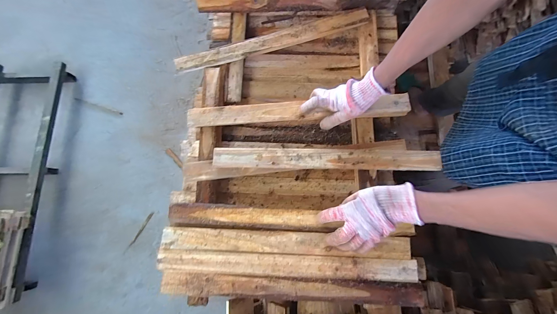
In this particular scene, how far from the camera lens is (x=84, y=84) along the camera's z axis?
175.7cm

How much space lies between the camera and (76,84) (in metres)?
1.74

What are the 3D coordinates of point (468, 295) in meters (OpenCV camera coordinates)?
(0.808, 0.588, 1.019)

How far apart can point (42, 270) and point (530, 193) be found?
221.1 centimetres

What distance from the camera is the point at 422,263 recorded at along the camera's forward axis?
1.594 ft

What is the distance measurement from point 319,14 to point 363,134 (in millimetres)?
358

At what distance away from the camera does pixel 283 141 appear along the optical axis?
589 millimetres

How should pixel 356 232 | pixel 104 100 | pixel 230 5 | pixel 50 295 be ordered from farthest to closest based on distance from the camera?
1. pixel 104 100
2. pixel 50 295
3. pixel 230 5
4. pixel 356 232

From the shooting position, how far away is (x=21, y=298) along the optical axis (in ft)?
4.65

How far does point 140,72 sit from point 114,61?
0.25 meters

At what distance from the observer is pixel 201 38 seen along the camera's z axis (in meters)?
1.85

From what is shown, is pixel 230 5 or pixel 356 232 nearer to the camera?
pixel 356 232

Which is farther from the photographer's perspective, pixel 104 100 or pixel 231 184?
pixel 104 100

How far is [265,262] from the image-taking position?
0.47 m

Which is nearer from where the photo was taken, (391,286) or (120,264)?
(391,286)

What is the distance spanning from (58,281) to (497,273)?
2.36 m

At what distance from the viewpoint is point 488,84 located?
624 millimetres

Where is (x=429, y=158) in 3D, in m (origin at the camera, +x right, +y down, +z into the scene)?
(0.320, 0.004, 0.510)

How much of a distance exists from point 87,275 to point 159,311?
1.654ft

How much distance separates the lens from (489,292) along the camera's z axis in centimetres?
100.9

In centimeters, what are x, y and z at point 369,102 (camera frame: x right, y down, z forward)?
(18.0, -10.8, 47.4)

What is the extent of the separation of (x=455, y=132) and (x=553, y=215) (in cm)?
41.3

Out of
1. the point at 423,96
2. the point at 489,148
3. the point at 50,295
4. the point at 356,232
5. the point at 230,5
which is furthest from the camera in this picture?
the point at 50,295
